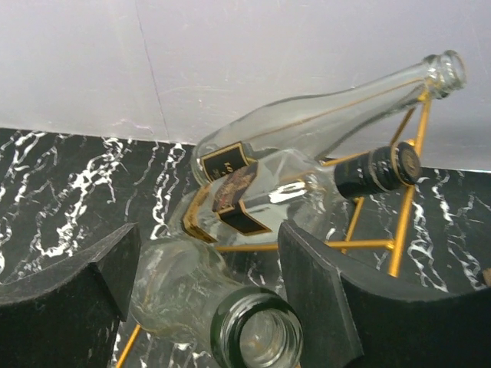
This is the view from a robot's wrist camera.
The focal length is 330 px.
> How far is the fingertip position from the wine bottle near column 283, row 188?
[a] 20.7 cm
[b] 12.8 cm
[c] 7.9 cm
[b]
